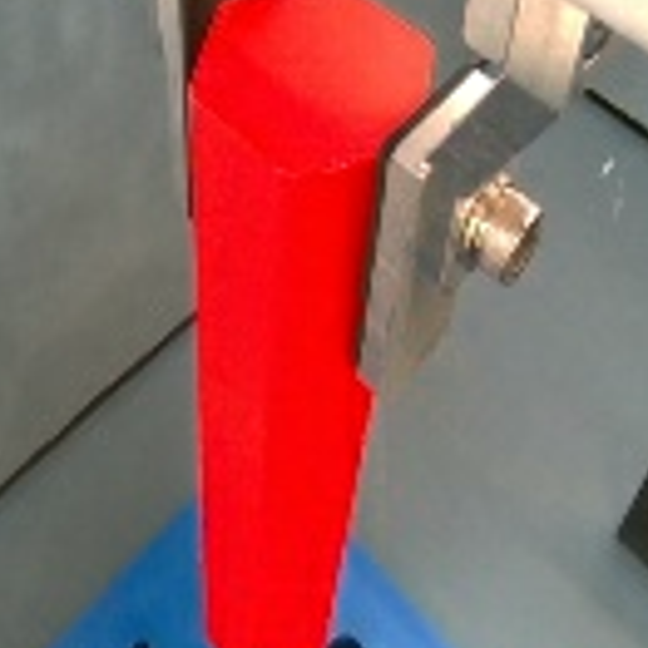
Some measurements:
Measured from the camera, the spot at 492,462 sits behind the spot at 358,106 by 32cm.
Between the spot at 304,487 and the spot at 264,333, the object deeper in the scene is the spot at 304,487.
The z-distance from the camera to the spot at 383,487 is 44cm.
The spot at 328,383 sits 15cm from the camera.
